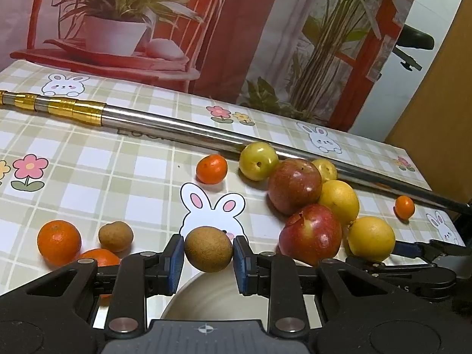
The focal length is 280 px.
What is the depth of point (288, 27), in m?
0.58
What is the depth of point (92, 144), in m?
0.32
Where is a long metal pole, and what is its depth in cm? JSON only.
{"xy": [95, 113], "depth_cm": 33.4}
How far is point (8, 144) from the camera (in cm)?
27.9
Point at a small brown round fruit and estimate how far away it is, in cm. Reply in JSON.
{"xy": [208, 248], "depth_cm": 14.6}
